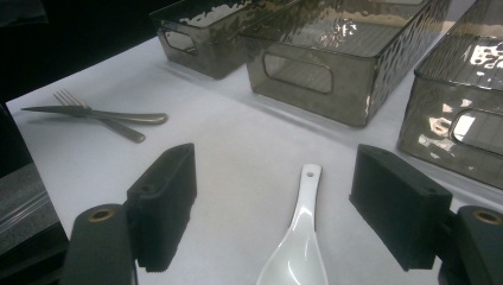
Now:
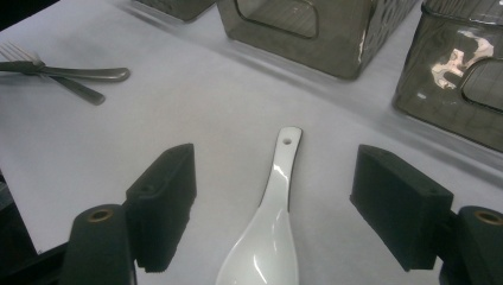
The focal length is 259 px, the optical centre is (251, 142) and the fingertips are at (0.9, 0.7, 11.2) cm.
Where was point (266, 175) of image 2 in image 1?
[294, 202]
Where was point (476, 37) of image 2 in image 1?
[459, 94]
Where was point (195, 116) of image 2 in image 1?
[225, 154]
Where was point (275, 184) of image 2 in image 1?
[302, 209]
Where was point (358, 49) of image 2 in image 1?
[366, 103]
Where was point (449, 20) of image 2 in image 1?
[436, 82]
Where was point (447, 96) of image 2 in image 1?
[442, 141]
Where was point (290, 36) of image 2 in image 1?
[308, 91]
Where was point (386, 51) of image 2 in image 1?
[387, 106]
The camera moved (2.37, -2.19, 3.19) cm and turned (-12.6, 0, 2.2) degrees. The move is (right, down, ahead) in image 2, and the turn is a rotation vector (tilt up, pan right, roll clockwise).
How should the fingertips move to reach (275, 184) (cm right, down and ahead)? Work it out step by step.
Match in image 1: (302, 209)
Lens distortion: small
With the camera's turn undone = (302, 209) rotated by (12.6, 0, -2.2) degrees = (302, 149)
Parallax in y = 149 - 184 = -35 px
Pixels from centre = 149 - 142 = 7 px
Depth = (focal length · move down - pixels from centre · move ahead) / parallax = (259 · (-2.19) - 7 · 3.19) / (-35) = (-567.21 - 22.33) / (-35) = -589.54 / (-35) = 16.8 cm
Right of the camera = (x - centre x) · depth / focal length = (275 - 251) · 16.8 / 259 = 1.6 cm
Down from the camera = (y - centre y) · depth / focal length = (184 - 142) · 16.8 / 259 = 2.7 cm
From the fingertips = (right, down, depth) - fingertips = (1.6, 2.7, 16.8) - (0.9, 0.7, 11.2) = (0.7, 2.0, 5.6) cm
If I closed now, would that point be between the fingertips? no
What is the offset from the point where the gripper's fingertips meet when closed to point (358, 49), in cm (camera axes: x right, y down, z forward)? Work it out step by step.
Match in image 1: (366, 103)
Lens distortion: small
With the camera's turn undone = (366, 103) rotated by (12.6, 0, -2.2) degrees = (370, 37)
Parallax in x = 370 - 358 = 12 px
Pixels from centre = 370 - 251 = 119 px
Depth = (focal length · move right - pixels from centre · move ahead) / parallax = (259 · 2.37 - 119 · 3.19) / 12 = (613.83 - 379.61) / 12 = 234.22 / 12 = 19.5 cm
Right of the camera ≈ 8.2 cm
Down from the camera ≈ -7.1 cm
From the fingertips = (right, down, depth) - fingertips = (8.2, -7.1, 19.5) - (0.9, 0.7, 11.2) = (7.3, -7.8, 8.3) cm
If I closed now, would that point be between the fingertips? no
